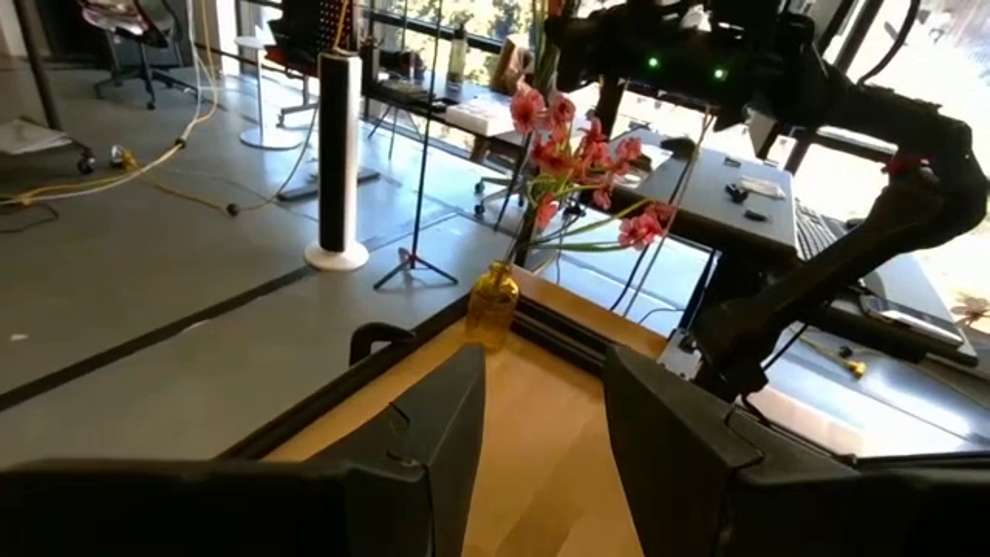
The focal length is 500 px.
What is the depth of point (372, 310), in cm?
211.6
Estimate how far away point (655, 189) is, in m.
1.014
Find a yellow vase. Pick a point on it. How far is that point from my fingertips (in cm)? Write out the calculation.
Where the fingertips would meet: at (546, 371), depth ≈ 11.0 cm
Yellow vase: at (492, 302), depth ≈ 68.9 cm
Ahead = object depth − fingertip depth = 68.9 − 11.0 = 57.9 cm
Right of the fingertips ≈ -2.0 cm
Down from the fingertips ≈ 0.7 cm
Total distance = √(ahead² + right² + down²) = √(57.9² + (-2.0)² + 0.7²) = 57.9 cm
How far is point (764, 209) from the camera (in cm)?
103.9
